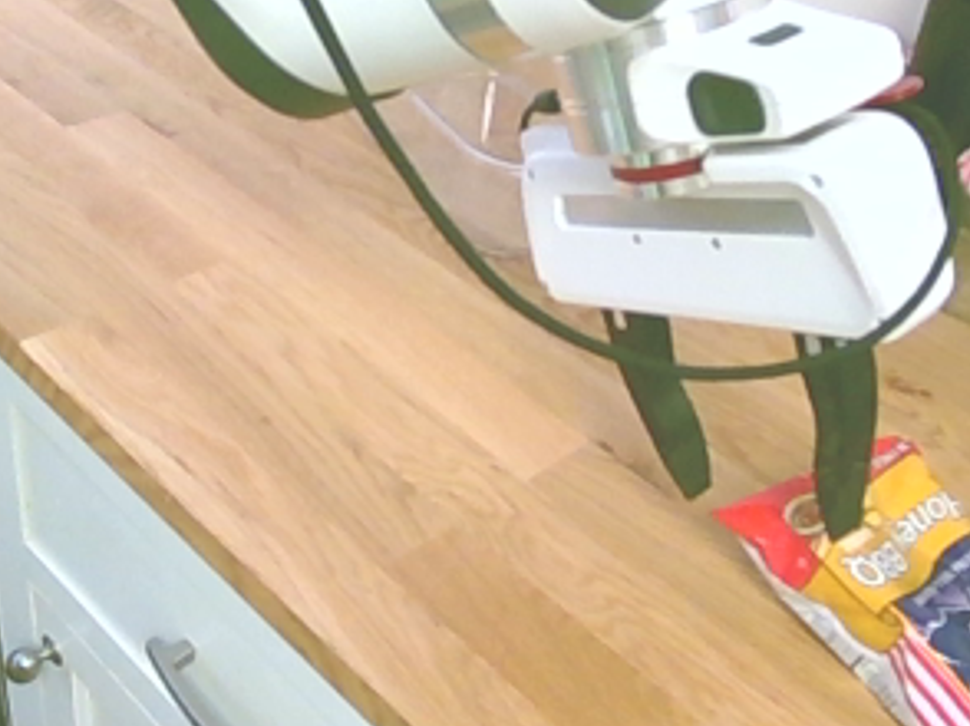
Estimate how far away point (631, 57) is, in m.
0.461
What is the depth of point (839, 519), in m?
0.511
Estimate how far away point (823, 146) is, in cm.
43.1
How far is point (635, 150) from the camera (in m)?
0.476
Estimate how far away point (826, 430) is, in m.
0.495
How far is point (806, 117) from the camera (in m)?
0.423
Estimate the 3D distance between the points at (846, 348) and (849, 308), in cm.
3.1
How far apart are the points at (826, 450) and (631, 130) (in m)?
0.146
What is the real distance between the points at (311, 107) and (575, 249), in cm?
16.1
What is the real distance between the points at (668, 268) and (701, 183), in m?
0.047
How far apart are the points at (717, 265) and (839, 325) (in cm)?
5.7
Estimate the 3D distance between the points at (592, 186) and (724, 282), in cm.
7.5
